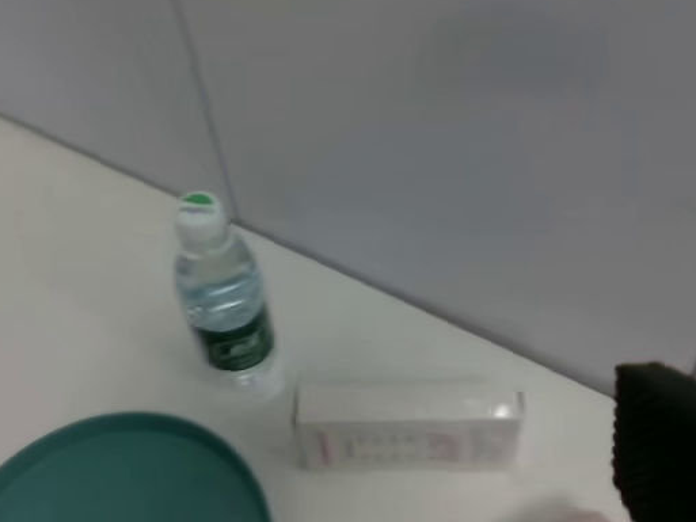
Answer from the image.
Question: Depth to the surface at 584,378, please. Answer in mm. Return JSON.
Answer: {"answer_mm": 622}

Question: depth from camera for the surface at 482,281
Answer in mm. Return JSON.
Answer: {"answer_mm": 621}

Question: Of the surface at 292,351 and the surface at 263,18, which lies nearer to the camera? Return JSON.
Answer: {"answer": "surface at 263,18"}

Question: Please report the distance between the lens and the surface at 130,41. Answer in mm. Return JSON.
Answer: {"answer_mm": 696}

Question: How far from the camera would you say the surface at 323,101 is, in mm? Return JSON.
Answer: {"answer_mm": 588}

Question: depth from camera for the surface at 532,411
Answer in mm. Return JSON.
Answer: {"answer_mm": 625}

Question: Any idea how far the surface at 292,351 is from the surface at 532,411, in mm? Return JSON.
Answer: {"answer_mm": 196}

